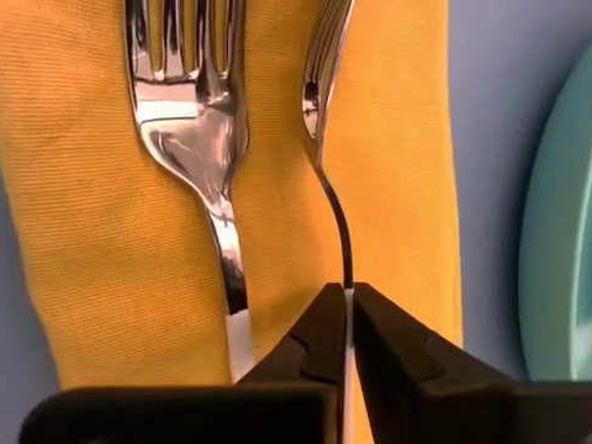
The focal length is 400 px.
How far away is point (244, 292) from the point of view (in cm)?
10.2

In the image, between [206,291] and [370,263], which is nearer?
[206,291]

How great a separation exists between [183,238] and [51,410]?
0.060 metres

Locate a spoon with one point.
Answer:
(321,122)

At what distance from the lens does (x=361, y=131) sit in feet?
0.403

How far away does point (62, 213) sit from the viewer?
0.079 m

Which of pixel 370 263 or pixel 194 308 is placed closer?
pixel 194 308

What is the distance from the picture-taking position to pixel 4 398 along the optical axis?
0.080 m

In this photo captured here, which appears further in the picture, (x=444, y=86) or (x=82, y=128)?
(x=444, y=86)

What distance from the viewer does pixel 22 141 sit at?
0.245 ft

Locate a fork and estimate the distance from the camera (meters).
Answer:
[185,110], 0.092 meters

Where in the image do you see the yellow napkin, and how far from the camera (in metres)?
[94,222], 0.083 metres

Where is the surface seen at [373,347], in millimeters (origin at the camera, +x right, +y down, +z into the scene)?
(15, 25, 79)

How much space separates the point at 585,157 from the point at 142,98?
0.155m

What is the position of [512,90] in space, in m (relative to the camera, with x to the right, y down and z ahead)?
(0.098, -0.060, 0.179)

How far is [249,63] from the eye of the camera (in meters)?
0.102

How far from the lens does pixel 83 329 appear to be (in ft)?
0.275

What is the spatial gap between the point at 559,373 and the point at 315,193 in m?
0.125

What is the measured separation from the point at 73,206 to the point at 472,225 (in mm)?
151

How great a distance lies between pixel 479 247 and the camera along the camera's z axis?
175mm
